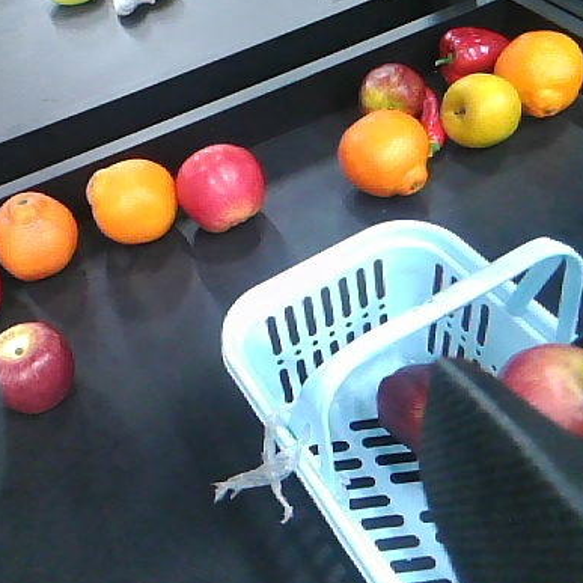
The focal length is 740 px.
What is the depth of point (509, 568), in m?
0.09
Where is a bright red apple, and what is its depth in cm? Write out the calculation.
Pixel: (220, 181)
Edges: (181, 207), (259, 165)
Size in pixels = √((259 − 181)² + (207 − 165)²) = 89 px
Actual size ≈ 9.3 cm
Distance from the camera = focal length × actual size ÷ size in pixels = 740 × 9.3 ÷ 89 = 77.3 cm
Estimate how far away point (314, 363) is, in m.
0.61
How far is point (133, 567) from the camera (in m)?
0.57
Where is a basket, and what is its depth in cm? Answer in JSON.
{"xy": [401, 294], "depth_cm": 60.7}
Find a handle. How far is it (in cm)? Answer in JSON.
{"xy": [535, 259], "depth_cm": 40.4}
